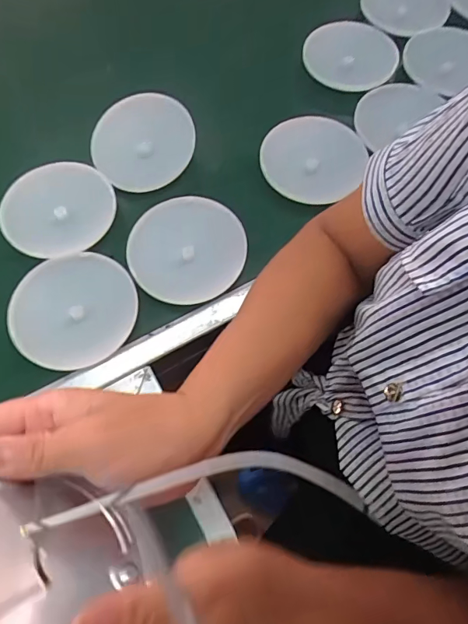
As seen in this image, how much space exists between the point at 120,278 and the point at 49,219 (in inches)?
4.21

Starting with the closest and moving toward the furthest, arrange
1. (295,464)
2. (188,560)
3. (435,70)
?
(188,560) < (295,464) < (435,70)

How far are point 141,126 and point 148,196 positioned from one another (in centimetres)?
7.8

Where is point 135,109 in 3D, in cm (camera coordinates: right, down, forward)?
(-10.6, -21.7, 48.3)

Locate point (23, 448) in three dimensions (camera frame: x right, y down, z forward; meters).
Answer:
(-0.098, 0.063, 0.209)

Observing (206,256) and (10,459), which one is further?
(206,256)

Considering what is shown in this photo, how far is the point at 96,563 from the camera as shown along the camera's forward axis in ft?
0.678

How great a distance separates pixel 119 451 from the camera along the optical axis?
0.672ft

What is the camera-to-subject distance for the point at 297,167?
48.3 centimetres

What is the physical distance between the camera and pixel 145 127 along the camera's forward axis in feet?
1.602

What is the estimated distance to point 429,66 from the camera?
539 millimetres

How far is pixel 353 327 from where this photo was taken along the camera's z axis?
403mm

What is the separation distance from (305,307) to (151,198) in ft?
0.827

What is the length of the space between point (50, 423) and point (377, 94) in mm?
492

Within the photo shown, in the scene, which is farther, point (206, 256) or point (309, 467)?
point (206, 256)

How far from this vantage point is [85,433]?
0.208 metres

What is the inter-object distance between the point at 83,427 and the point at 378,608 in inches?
7.26

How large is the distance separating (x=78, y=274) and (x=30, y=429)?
23.0 cm

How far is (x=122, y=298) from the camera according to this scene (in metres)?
0.425

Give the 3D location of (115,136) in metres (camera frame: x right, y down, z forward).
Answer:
(-0.128, -0.190, 0.486)

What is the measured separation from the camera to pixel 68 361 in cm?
39.2

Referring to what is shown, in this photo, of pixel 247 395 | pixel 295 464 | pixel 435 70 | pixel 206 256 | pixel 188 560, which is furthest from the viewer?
pixel 435 70

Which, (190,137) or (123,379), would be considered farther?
(190,137)
